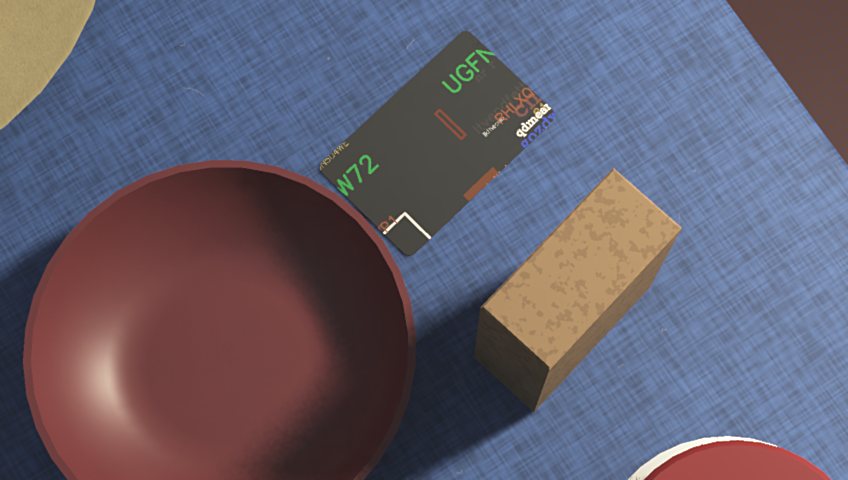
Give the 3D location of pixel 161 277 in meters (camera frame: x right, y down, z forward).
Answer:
(-0.104, 0.015, 0.696)

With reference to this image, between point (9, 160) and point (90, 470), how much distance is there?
0.14 metres

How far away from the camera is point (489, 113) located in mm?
717

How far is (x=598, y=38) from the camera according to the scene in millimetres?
726

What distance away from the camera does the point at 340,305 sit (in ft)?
2.26

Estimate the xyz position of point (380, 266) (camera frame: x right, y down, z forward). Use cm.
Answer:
(-1.7, 1.0, 67.3)

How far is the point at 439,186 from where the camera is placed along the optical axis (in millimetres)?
710

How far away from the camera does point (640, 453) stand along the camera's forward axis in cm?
68.3

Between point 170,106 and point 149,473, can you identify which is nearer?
point 149,473

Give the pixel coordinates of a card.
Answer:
(437, 142)

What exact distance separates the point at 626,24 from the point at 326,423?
20.8cm

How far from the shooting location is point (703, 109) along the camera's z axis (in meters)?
0.72

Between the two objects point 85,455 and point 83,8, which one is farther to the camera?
point 83,8

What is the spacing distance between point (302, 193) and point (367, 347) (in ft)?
0.21

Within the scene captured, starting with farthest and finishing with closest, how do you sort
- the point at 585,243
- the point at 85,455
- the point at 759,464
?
the point at 85,455, the point at 585,243, the point at 759,464

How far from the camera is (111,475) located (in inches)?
26.06

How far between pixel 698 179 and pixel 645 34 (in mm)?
66

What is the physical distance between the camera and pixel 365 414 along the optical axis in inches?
26.38
